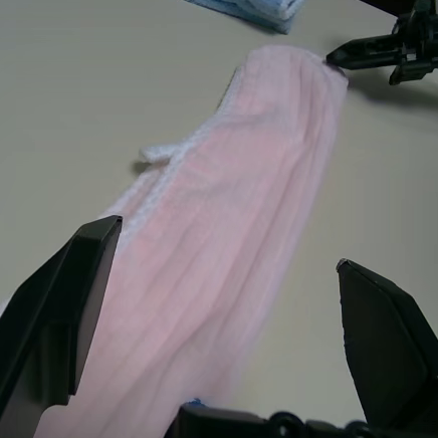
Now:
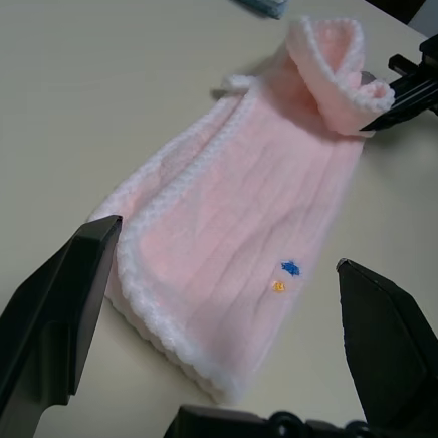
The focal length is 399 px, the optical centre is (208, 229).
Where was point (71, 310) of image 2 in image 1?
on the gripper
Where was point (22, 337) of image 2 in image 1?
on the gripper
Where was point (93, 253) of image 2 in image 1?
on the gripper
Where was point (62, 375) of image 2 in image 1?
on the gripper
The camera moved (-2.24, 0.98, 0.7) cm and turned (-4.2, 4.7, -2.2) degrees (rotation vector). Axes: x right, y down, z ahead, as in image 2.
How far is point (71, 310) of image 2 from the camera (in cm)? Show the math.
In image 1: it moves with the camera, so can't triangulate
Depth by eye ≈ 7.7 cm
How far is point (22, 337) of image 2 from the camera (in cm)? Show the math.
In image 1: it moves with the camera, so can't triangulate
Depth by eye ≈ 7.0 cm
